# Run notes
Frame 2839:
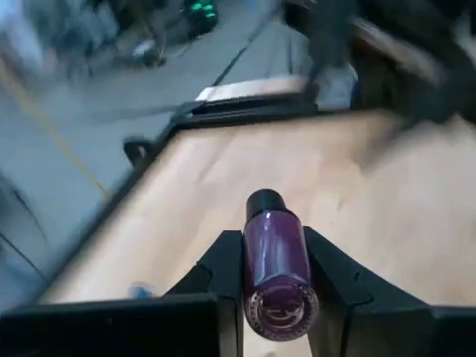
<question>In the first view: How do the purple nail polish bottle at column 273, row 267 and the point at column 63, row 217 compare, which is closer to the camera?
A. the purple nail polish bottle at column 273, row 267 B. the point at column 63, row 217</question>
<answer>A</answer>
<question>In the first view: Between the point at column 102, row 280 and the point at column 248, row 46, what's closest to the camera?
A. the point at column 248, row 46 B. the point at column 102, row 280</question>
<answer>B</answer>
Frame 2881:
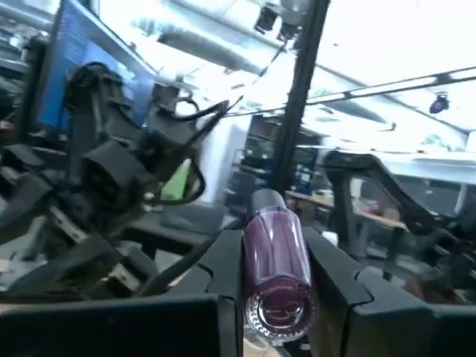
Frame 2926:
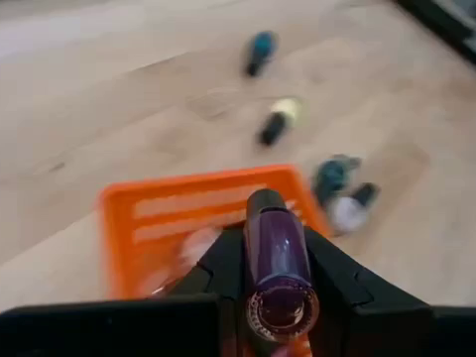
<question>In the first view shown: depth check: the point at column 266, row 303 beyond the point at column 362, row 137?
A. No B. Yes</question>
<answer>A</answer>
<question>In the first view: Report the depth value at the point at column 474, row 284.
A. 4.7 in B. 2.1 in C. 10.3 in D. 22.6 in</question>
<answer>C</answer>
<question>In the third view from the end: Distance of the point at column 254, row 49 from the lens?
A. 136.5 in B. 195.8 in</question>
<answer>A</answer>
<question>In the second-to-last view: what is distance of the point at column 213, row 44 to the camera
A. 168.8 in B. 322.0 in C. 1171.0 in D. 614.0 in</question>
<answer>A</answer>
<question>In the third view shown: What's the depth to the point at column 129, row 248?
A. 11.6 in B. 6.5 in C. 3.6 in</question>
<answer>B</answer>
